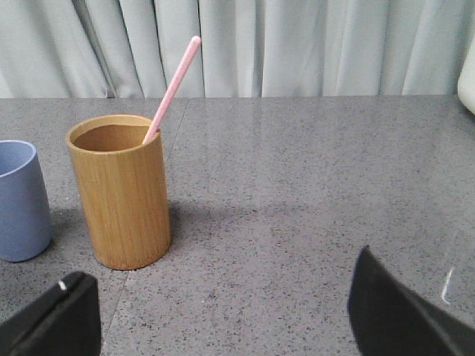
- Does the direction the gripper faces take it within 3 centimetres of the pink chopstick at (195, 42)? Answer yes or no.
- no
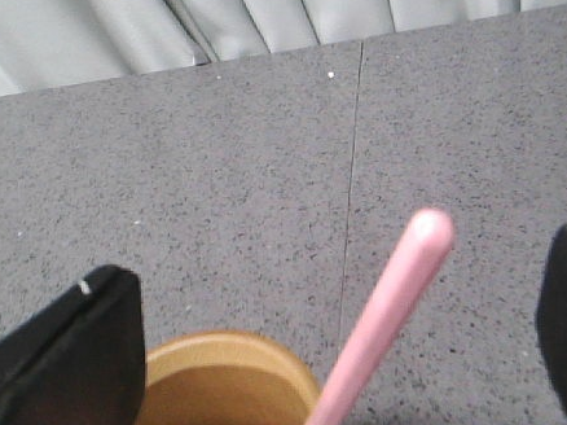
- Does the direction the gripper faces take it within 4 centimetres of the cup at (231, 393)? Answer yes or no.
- no
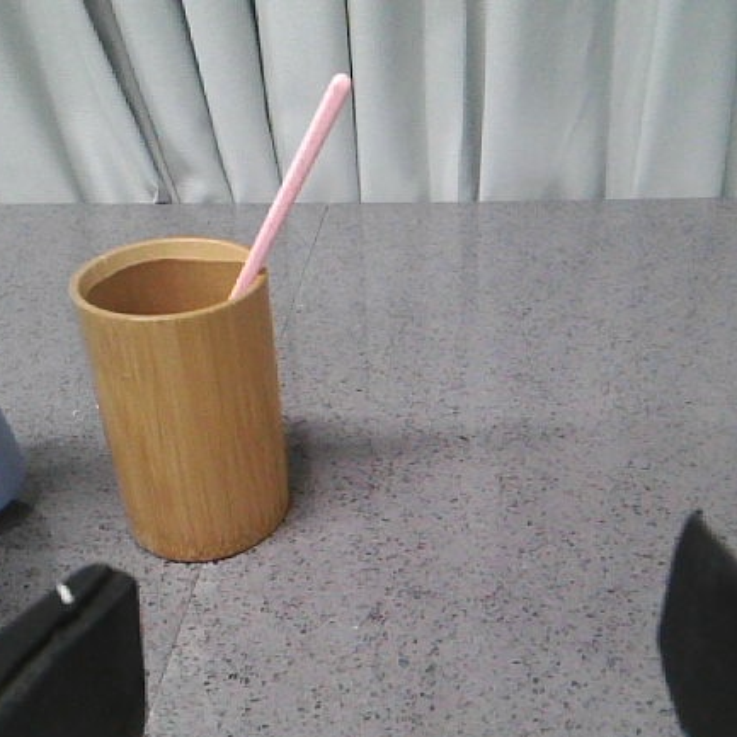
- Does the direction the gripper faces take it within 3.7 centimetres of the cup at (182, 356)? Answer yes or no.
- no
